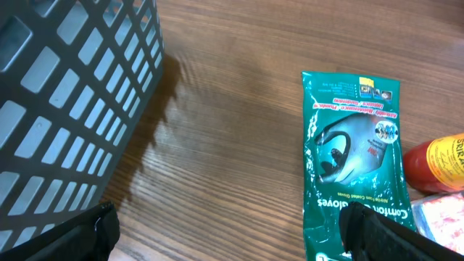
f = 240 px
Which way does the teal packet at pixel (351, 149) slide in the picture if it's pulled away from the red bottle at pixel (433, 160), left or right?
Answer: left
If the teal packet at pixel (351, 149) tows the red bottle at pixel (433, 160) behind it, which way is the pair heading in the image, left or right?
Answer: left
